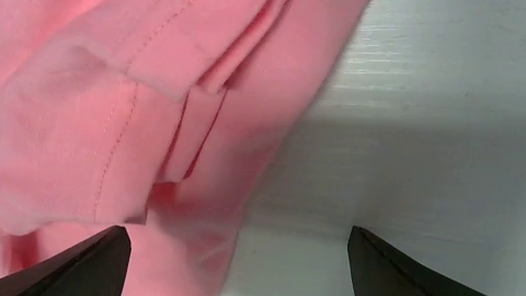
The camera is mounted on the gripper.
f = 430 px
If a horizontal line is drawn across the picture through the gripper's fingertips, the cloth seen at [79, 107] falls above it.
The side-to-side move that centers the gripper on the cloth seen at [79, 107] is 5.6 centimeters to the left.
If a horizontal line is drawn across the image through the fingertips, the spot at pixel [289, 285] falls below it.
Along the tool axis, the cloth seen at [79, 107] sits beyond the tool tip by 3.5 centimeters.
